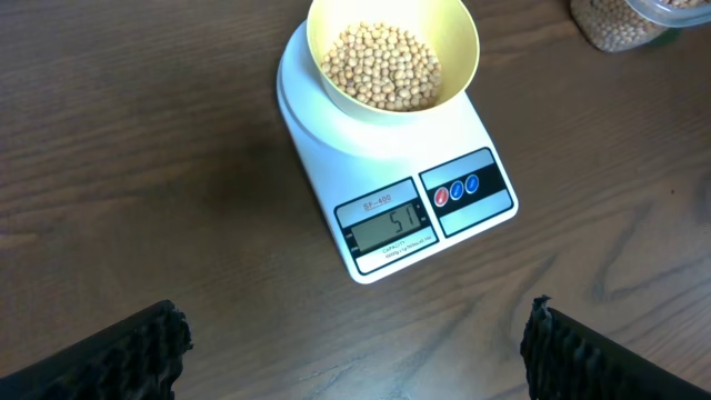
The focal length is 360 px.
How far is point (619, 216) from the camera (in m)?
0.32
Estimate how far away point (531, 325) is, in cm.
9.9
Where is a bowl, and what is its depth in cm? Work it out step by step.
Position in the image: (438, 20)
Edges: (316, 62), (477, 62)
Size in the image = 477 − 316 = 161 px
Real size ≈ 11.4 cm
Depth = focal length × real size / size in the image = 360 × 11.4 / 161 = 25.5 cm
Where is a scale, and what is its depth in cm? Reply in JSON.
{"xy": [411, 182], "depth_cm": 28.1}
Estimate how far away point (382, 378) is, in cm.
26.2
